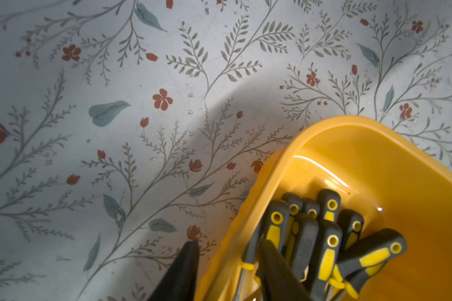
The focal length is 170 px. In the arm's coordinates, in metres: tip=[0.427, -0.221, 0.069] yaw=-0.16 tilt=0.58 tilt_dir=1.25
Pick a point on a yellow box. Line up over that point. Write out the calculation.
Yellow box: pixel (349, 156)
Where the gripper would land: (226, 249)
Offset right in the picture: about 0.094 m
Offset up in the picture: about 0.052 m
Picture right, in the arm's axes = (cos(yaw), sin(yaw)) = (cos(-0.16), sin(-0.16)) = (0.987, -0.159)
Picture up, in the arm's axes = (-sin(yaw), cos(yaw)) = (0.159, 0.987)
Move = offset right * picture right + offset up * picture up = 0.094 * (0.987, -0.159) + 0.052 * (0.159, 0.987) = (0.101, 0.036) m
New position = tip + move = (0.427, -0.221) + (0.101, 0.036) = (0.528, -0.185) m
Length of the move = sqrt(0.101^2 + 0.036^2) = 0.107 m
Lined up before moving (within 0.02 m)? 0.107 >= 0.02, so no
